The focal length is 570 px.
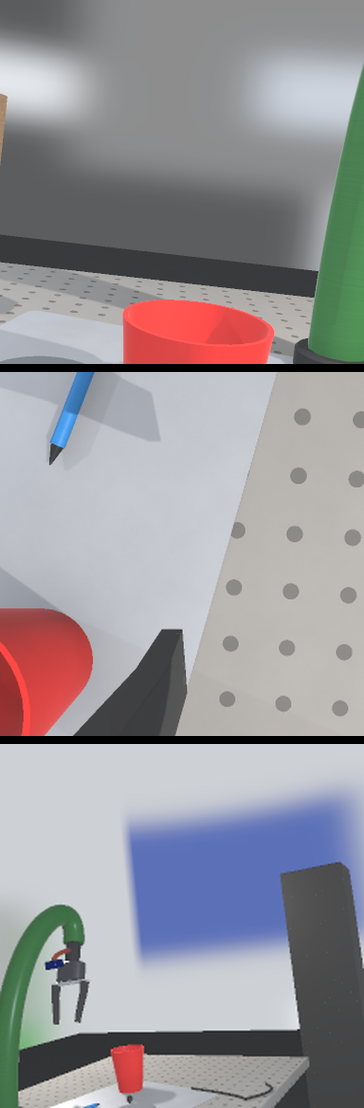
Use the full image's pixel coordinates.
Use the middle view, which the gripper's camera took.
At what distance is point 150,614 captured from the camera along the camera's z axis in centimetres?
36.0

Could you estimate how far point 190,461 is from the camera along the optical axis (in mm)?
352

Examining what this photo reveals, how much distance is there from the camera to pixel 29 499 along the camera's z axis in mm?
374

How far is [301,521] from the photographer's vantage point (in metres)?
0.339

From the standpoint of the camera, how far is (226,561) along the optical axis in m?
0.349

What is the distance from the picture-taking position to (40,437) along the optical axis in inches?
14.62

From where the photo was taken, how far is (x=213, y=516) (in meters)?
0.350

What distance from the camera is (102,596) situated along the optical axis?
1.201 feet

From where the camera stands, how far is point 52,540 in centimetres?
37.2
